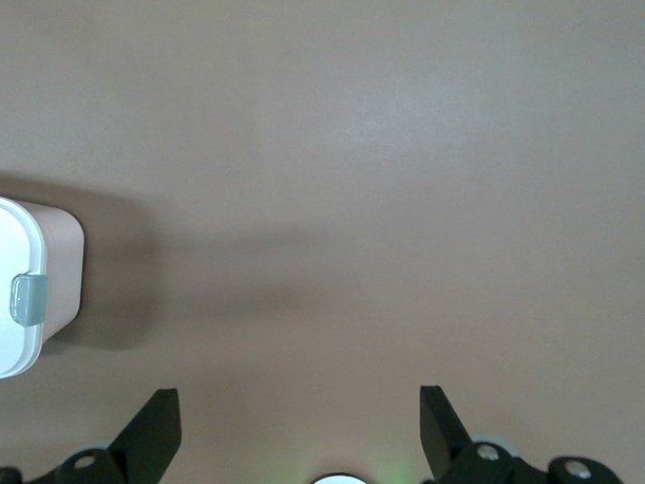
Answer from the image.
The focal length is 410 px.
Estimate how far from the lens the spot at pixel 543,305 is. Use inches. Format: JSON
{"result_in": 25.8}
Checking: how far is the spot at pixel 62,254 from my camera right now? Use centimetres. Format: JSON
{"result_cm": 57.7}
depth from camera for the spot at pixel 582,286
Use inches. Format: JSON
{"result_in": 25.5}
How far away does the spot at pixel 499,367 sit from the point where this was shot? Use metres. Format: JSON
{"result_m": 0.676}
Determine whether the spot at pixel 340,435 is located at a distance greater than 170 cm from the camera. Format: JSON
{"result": false}
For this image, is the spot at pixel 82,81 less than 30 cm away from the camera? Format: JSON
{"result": false}
